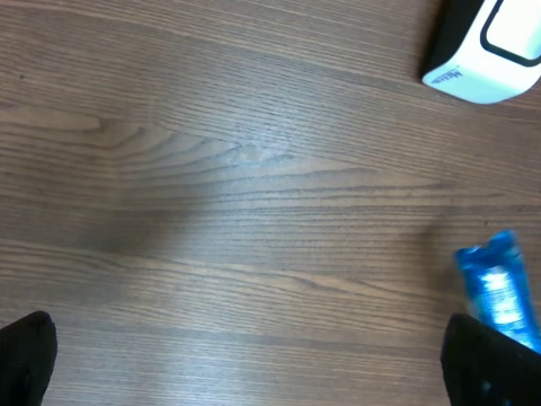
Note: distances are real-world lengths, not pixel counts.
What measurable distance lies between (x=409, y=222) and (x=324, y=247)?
0.10 m

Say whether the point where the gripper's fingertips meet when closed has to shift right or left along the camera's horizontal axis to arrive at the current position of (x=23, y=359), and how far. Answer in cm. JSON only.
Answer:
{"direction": "left", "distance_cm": 4.8}

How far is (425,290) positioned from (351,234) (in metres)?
0.12

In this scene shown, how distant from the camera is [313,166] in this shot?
14.95 inches

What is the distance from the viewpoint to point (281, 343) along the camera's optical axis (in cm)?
39.4

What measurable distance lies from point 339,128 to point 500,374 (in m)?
0.33

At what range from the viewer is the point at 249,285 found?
378mm

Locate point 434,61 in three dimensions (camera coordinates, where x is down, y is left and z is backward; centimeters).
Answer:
(-14.1, -16.3, -37.6)

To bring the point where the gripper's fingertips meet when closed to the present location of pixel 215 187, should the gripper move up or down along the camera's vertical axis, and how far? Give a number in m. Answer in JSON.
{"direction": "up", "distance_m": 0.049}

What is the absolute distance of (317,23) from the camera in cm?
36.3

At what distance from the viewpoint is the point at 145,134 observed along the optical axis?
0.34 m

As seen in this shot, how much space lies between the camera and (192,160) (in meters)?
0.35

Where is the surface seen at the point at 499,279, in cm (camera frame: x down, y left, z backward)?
(6.9, -20.7, -34.3)

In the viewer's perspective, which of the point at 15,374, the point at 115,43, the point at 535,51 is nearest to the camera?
the point at 15,374

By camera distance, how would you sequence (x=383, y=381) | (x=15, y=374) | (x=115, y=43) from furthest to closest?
(x=383, y=381) > (x=115, y=43) > (x=15, y=374)

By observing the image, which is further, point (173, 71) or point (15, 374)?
point (173, 71)

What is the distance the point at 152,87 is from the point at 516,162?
41.0 centimetres

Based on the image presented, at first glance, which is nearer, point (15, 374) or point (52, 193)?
point (15, 374)

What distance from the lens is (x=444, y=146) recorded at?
16.26 inches

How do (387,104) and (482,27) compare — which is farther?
(387,104)

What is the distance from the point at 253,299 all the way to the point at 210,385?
0.10 metres

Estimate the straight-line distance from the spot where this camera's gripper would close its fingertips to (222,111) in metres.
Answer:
0.29

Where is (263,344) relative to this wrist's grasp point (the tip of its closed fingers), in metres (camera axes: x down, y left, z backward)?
(0.117, 0.001, -0.295)

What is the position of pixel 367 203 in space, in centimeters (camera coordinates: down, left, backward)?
(0.1, -10.3, -39.9)

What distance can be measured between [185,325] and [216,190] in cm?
14.2

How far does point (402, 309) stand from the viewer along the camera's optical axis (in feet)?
1.40

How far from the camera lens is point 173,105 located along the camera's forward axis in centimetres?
33.9
